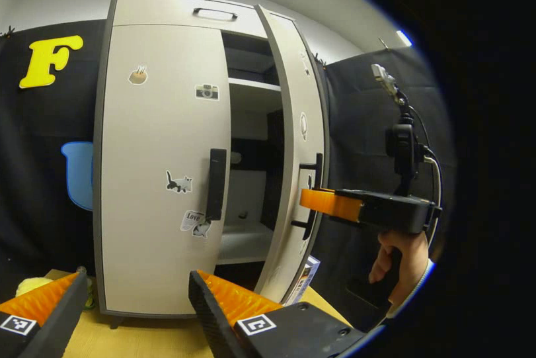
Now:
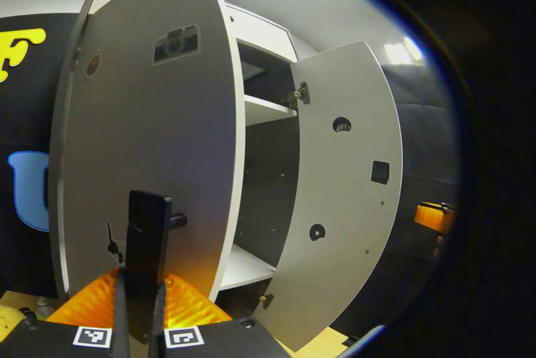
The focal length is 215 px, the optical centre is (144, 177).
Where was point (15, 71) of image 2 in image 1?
[61, 74]
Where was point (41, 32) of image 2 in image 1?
[79, 38]
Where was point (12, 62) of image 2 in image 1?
[58, 67]
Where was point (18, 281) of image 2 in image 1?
[62, 258]
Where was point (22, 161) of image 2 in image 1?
[74, 151]
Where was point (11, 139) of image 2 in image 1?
[63, 132]
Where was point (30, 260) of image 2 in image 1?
[76, 238]
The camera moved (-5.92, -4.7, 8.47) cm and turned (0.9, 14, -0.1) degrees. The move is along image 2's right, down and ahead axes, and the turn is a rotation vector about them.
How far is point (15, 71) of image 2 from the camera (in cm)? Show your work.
Match in image 1: (61, 74)
Lens distortion: too large to triangulate
Estimated depth: about 58.8 cm
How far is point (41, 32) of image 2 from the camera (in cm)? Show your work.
Match in image 1: (79, 38)
Lens distortion: too large to triangulate
Estimated depth: about 59.1 cm
